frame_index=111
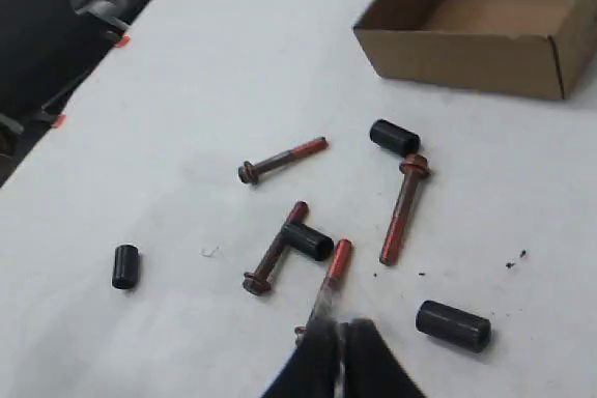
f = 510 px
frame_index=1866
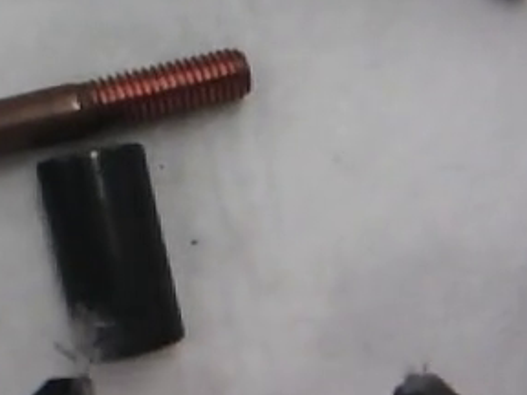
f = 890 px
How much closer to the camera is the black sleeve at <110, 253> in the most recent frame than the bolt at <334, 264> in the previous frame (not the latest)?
7.0 in

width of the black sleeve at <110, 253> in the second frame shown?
0.7 in

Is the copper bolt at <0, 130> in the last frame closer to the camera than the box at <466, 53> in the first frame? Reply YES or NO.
YES

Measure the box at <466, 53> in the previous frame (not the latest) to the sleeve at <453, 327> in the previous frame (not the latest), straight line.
7.0 in

